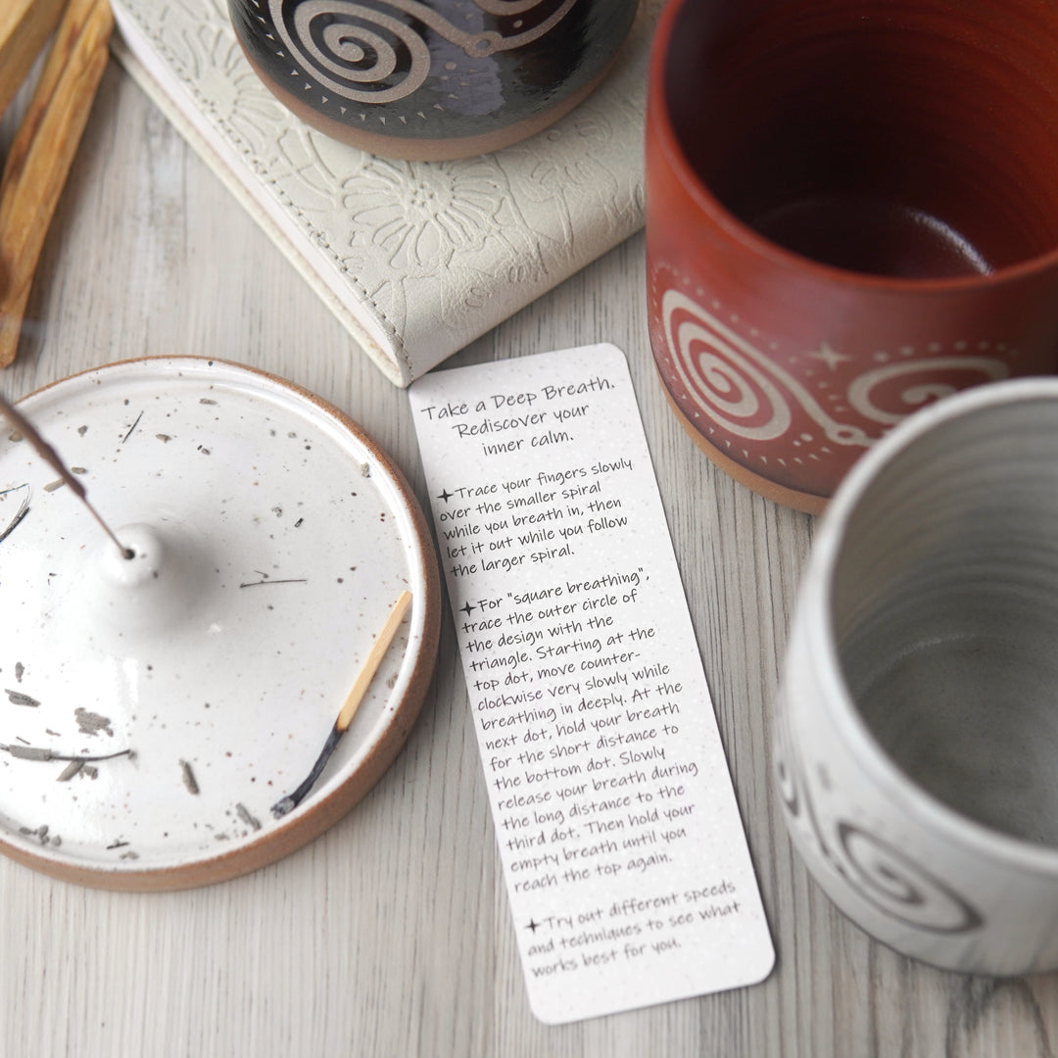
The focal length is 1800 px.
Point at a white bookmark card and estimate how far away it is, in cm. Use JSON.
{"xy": [584, 689], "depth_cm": 38.9}
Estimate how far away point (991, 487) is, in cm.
33.8
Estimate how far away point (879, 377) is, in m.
0.332
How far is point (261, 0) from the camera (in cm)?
38.1
